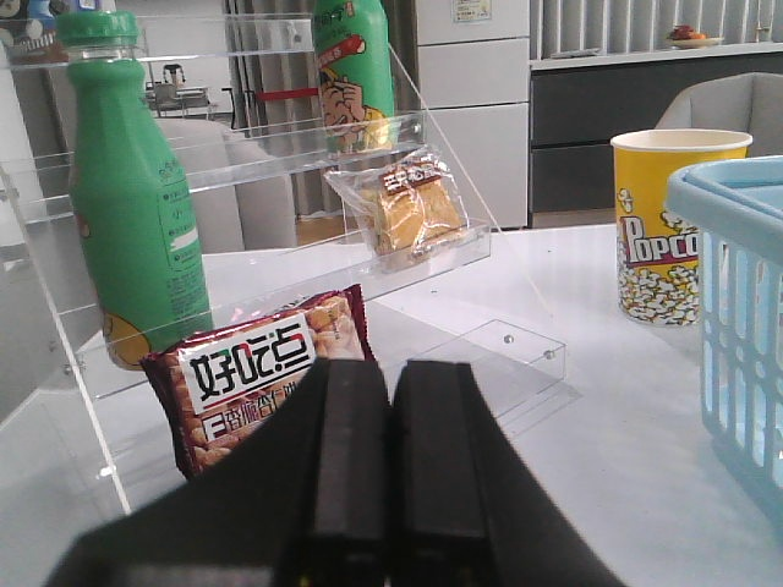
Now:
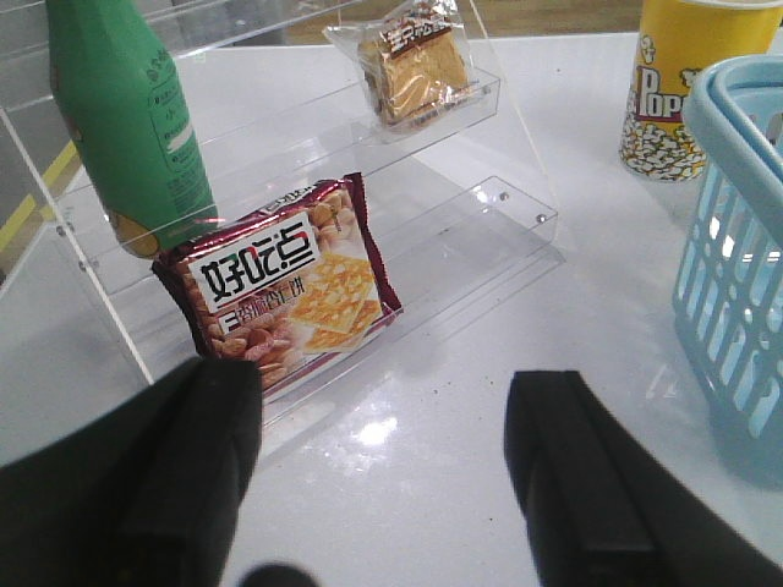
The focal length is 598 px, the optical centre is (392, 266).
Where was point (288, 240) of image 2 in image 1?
[284, 340]
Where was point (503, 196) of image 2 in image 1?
[507, 338]
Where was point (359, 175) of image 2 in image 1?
[358, 287]
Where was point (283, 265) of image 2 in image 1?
[277, 368]
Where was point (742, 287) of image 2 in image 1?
[767, 358]
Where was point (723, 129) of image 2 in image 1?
[704, 196]
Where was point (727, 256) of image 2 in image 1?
[743, 334]
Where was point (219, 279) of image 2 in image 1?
[209, 375]
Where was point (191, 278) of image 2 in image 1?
[179, 371]
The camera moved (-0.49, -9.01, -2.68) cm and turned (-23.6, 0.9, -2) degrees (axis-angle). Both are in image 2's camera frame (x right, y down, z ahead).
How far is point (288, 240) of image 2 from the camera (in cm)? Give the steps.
In image 1: (284, 340)
Lens distortion: small
With the camera's turn undone = (284, 340) rotated by (23.6, -0.9, 2) degrees = (272, 84)
Disparity in y = 84 − 240 = -156 px
Pixels from centre = 84 − 266 = -182 px
Depth = (focal length × move down − pixels from centre × move ahead) / disparity = (598 × (-9.01) − (-182) × (-2.68)) / (-156) = (-5387.98 − 487.76) / (-156) = -5875.74 / (-156) = 37.7 cm
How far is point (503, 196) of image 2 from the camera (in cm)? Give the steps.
In image 1: (507, 338)
Lens distortion: small
With the camera's turn undone = (507, 338) rotated by (23.6, -0.9, 2) degrees = (503, 90)
Disparity in y = 90 − 196 = -106 px
Pixels from centre = 90 − 266 = -176 px
Depth = (focal length × move down − pixels from centre × move ahead) / disparity = (598 × (-9.01) − (-176) × (-2.68)) / (-106) = (-5387.98 − 471.68) / (-106) = -5859.66 / (-106) = 55.3 cm
